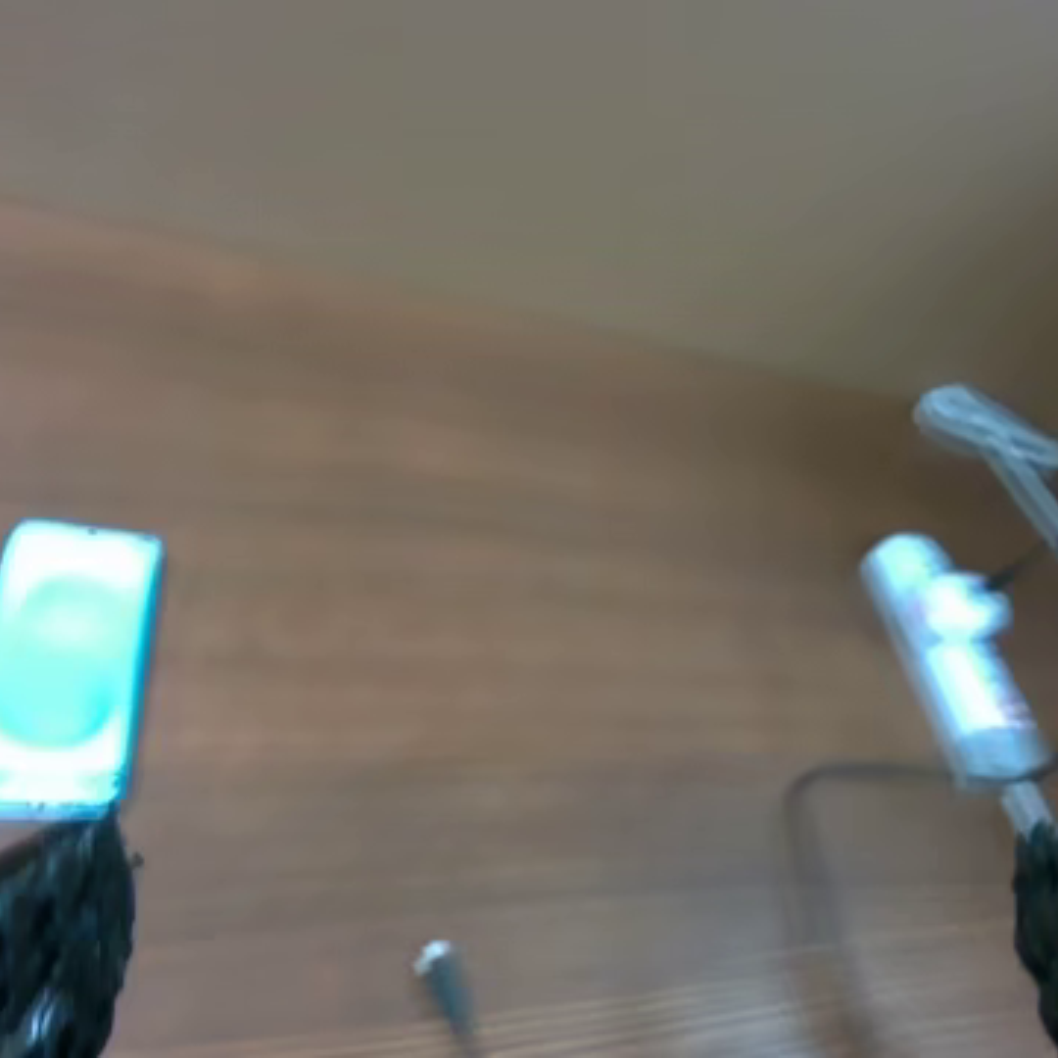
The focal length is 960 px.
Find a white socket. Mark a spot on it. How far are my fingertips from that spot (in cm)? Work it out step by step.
Where the fingertips would meet: pixel (583, 868), depth ≈ 9.5 cm
White socket: pixel (953, 659), depth ≈ 72.1 cm
Ahead = object depth − fingertip depth = 72.1 − 9.5 = 62.6 cm
Right of the fingertips ≈ 27.4 cm
Down from the fingertips ≈ 6.3 cm
Total distance = √(ahead² + right² + down²) = √(62.6² + 27.4² + 6.3²) = 68.6 cm
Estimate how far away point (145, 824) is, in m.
0.419
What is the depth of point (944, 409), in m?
0.988
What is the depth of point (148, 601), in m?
0.477
